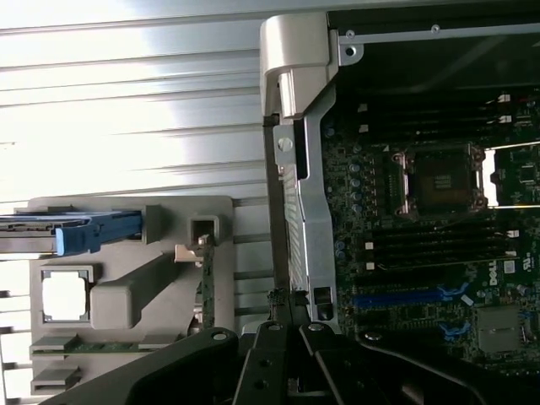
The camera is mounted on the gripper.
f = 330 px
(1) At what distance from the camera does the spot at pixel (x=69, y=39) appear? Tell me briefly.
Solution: That's 0.354 meters.
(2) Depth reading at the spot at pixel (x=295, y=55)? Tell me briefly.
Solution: The depth is 0.190 meters.
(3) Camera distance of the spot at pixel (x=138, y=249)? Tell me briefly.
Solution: Around 0.357 meters.
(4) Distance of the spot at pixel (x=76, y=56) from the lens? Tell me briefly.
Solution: About 0.354 meters.
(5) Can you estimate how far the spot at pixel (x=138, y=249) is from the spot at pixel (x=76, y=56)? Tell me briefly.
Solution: They're about 0.218 meters apart.
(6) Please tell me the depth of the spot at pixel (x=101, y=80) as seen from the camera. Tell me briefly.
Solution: It's 0.355 meters away.
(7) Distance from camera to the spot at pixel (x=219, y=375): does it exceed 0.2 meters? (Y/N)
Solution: N
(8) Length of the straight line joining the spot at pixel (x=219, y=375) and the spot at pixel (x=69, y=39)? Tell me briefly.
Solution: Estimated: 0.398 meters.
